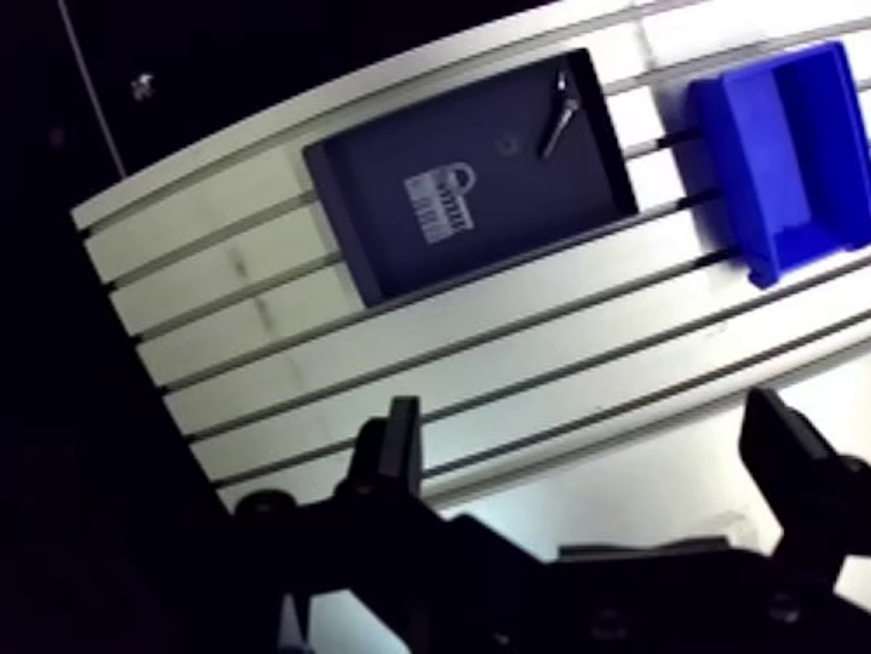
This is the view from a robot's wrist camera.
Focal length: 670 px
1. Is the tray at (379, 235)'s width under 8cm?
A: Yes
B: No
B
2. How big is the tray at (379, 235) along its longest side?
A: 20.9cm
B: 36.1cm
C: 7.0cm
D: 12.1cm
A
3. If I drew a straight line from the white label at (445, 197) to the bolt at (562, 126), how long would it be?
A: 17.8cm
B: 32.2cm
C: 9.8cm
C
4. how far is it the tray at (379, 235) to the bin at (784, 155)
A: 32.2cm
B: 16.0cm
A
